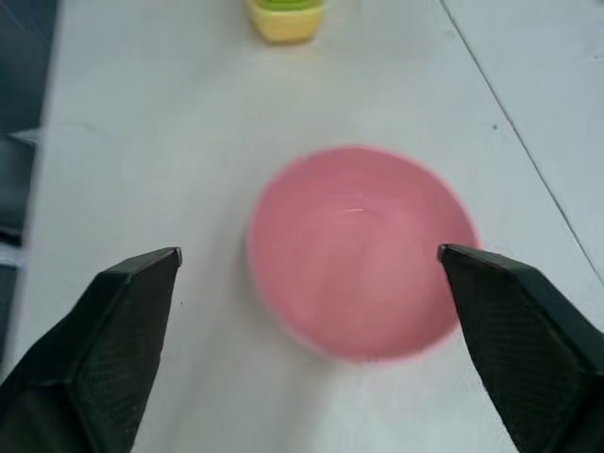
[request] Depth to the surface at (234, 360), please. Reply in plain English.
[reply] The camera's distance to the surface at (234, 360) comes out to 228 mm.
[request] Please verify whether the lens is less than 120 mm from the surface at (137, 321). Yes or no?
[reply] Yes.
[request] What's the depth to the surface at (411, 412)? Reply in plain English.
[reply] The depth of the surface at (411, 412) is 219 mm.
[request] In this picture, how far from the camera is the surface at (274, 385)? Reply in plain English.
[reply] The surface at (274, 385) appears at a camera distance of 223 mm.
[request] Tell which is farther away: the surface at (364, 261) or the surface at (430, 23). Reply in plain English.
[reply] In terms of distance to the camera, between the surface at (364, 261) and the surface at (430, 23) the larger belongs to the surface at (430, 23).
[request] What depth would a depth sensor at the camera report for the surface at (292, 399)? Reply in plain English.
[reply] From the lens, the surface at (292, 399) is about 220 mm away.
